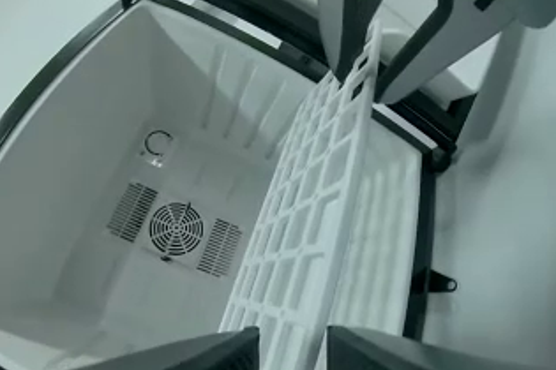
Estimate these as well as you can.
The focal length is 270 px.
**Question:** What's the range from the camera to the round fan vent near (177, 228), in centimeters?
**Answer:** 38.4cm.

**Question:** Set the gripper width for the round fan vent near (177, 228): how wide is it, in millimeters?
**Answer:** 80mm.

